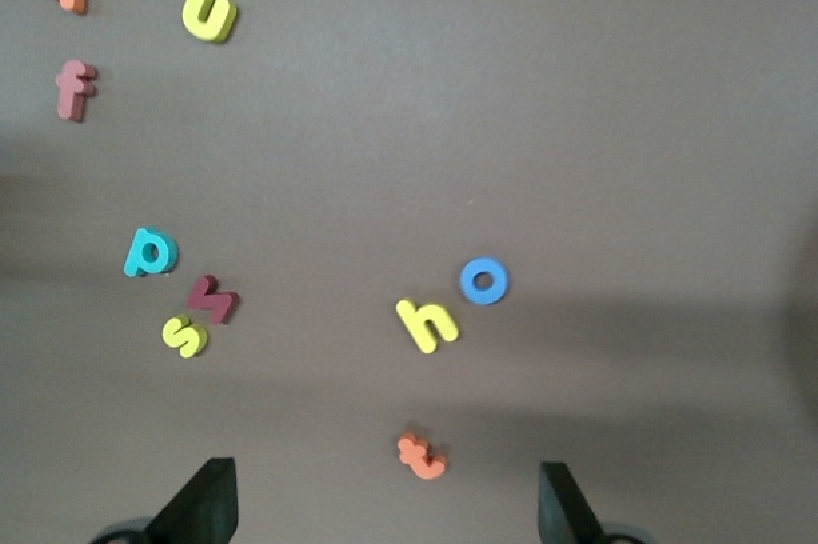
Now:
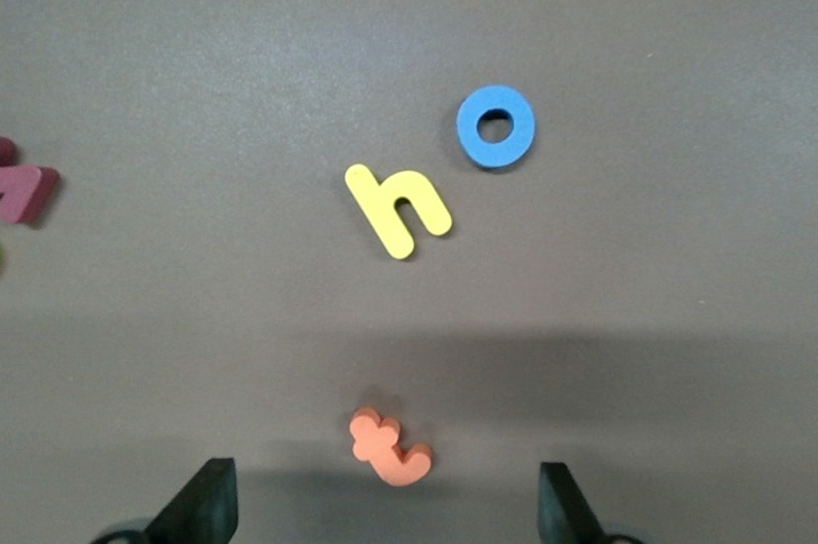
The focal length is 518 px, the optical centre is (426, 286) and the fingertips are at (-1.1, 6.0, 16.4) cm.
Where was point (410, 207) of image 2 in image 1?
[433, 324]
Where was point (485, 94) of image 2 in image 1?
[477, 263]
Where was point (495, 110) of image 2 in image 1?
[484, 271]
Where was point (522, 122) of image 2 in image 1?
[499, 279]
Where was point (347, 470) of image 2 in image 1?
[395, 467]
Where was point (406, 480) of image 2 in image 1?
[430, 476]
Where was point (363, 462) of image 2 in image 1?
[405, 464]
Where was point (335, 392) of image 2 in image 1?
[389, 422]
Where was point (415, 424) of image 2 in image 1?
[437, 444]
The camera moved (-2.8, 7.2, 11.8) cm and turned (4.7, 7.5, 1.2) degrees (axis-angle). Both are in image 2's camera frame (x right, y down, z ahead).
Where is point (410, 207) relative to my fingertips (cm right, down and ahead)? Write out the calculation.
Match in image 1: (433, 324)
Lens distortion: small
Corrected for the turn = (433, 324) rotated by (-4.7, -7.5, -1.2) degrees = (366, 368)
Disparity in y = 368 - 207 = 161 px
Pixels from centre = 368 - 286 = 82 px
Depth = (focal length · move down - pixels from centre · move ahead) / disparity = (518 · 7.2 - 82 · 11.8) / 161 = (3729.6 - 967.6) / 161 = 2762 / 161 = 17.2 cm
Right of the camera = (x - centre x) · depth / focal length = (410 - 426) · 17.2 / 518 = -0.5 cm
Down from the camera = (y - centre y) · depth / focal length = (207 - 286) · 17.2 / 518 = -2.6 cm
From the fingertips = (right, down, depth) - fingertips = (-0.5, -2.6, 17.2) - (-1.1, 6.0, 16.4) = (0.6, -8.6, 0.8) cm
Between the fingers? no
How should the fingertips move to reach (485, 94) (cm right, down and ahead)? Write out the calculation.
Match in image 1: (477, 263)
Lens distortion: small
Corrected for the turn = (477, 263) rotated by (-4.7, -7.5, -1.2) degrees = (409, 305)
Disparity in y = 305 - 94 = 211 px
Pixels from centre = 305 - 286 = 19 px
Depth = (focal length · move down - pixels from centre · move ahead) / disparity = (518 · 7.2 - 19 · 11.8) / 211 = (3729.6 - 224.2) / 211 = 3505.4 / 211 = 16.6 cm
Right of the camera = (x - centre x) · depth / focal length = (485 - 426) · 16.6 / 518 = 1.9 cm
Down from the camera = (y - centre y) · depth / focal length = (94 - 286) · 16.6 / 518 = -6.2 cm
From the fingertips = (right, down, depth) - fingertips = (1.9, -6.2, 16.6) - (-1.1, 6.0, 16.4) = (3.0, -12.2, 0.2) cm
Between the fingers? no
